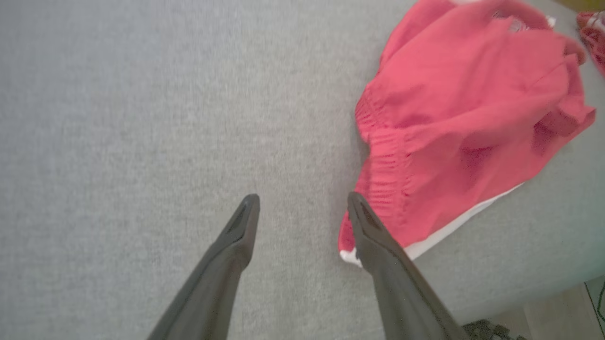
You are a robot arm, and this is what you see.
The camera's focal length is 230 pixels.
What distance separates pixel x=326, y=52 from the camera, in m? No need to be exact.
I'd estimate 0.19m.
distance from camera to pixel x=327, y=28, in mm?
I'd say 201mm.
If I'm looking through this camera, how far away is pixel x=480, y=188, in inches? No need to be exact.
Roughly 7in.
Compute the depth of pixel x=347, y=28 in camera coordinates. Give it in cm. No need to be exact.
21cm, roughly.
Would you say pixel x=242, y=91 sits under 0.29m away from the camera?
yes
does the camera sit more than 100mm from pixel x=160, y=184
yes
